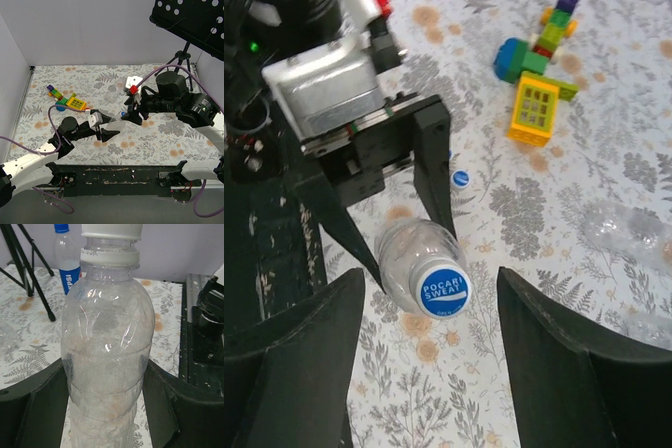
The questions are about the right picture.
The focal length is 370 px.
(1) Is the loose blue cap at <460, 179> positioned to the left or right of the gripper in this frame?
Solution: right
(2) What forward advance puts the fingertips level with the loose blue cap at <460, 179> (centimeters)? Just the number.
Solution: 32
